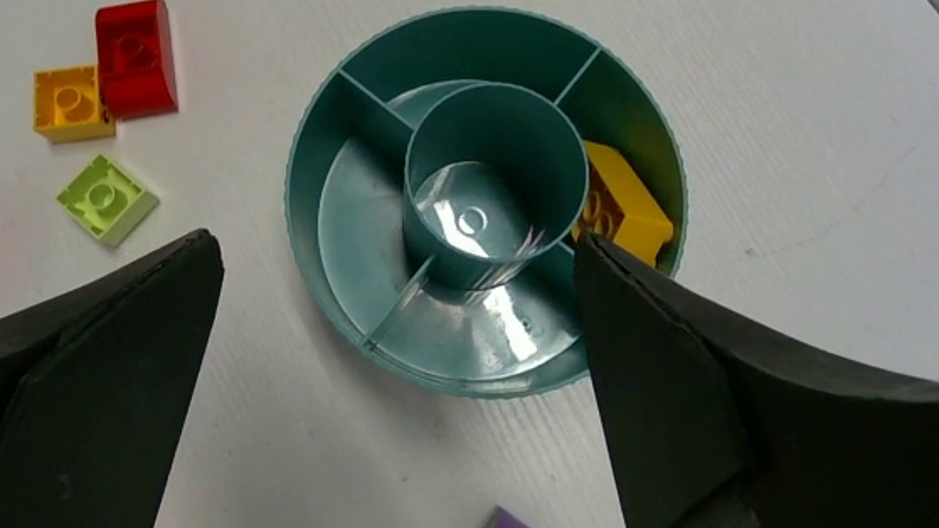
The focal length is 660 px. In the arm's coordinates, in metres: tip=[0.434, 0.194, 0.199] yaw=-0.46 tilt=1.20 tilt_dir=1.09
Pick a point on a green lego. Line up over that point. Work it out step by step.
Green lego: at (105, 199)
Where the gripper would land: (393, 314)
Offset right in the picture ≈ -0.141 m
Offset up in the picture ≈ 0.055 m
Picture right, in the arm's axes = (cos(yaw), sin(yaw)) = (cos(-0.46), sin(-0.46)) = (0.896, -0.444)
Picture up, in the arm's axes = (-sin(yaw), cos(yaw)) = (0.444, 0.896)
Move = offset right × picture right + offset up × picture up = -0.141 × (0.896, -0.444) + 0.055 × (0.444, 0.896) = (-0.102, 0.112) m
Goal = tip + move = (0.434, 0.194) + (-0.102, 0.112) = (0.332, 0.306) m
Distance to move = √((-0.102)² + 0.112²) = 0.151 m
Lined up to begin with (within 0.02 m)? 0.151 ≥ 0.02, so no
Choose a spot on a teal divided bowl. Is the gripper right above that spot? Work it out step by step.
Teal divided bowl: at (436, 174)
Where the gripper would land: (393, 314)
Offset right in the picture ≈ 0.019 m
Offset up in the picture ≈ 0.065 m
Picture right, in the arm's axes = (cos(yaw), sin(yaw)) = (cos(-0.46), sin(-0.46)) = (0.896, -0.444)
Picture up, in the arm's axes = (-sin(yaw), cos(yaw)) = (0.444, 0.896)
Move = offset right × picture right + offset up × picture up = 0.019 × (0.896, -0.444) + 0.065 × (0.444, 0.896) = (0.046, 0.050) m
Goal = tip + move = (0.434, 0.194) + (0.046, 0.050) = (0.480, 0.244) m
Distance to move = √(0.046² + 0.050²) = 0.068 m
Lined up (within 0.02 m)? 0.068 ≥ 0.02, so no
